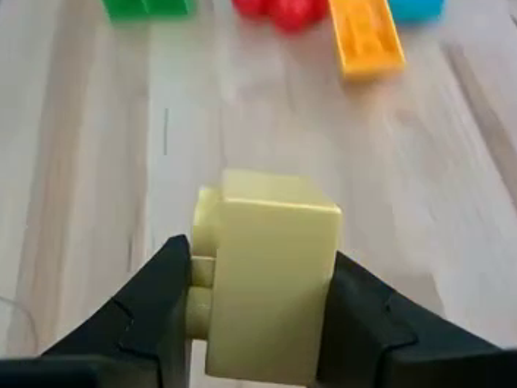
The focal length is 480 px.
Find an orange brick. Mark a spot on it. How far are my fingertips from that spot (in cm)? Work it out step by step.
Where the fingertips would meet: at (248, 262), depth ≈ 10.9 cm
Orange brick: at (366, 31), depth ≈ 26.7 cm
Forward = object depth - fingertip depth = 26.7 - 10.9 = 15.8 cm
Right of the fingertips ≈ 8.2 cm
Down from the fingertips ≈ -10.3 cm
Straight-line distance = √(forward² + right² + down²) = √(15.8² + 8.2² + (-10.3)²) = 20.6 cm
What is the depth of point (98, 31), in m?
0.359
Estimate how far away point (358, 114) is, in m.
0.267
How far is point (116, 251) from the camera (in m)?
0.256
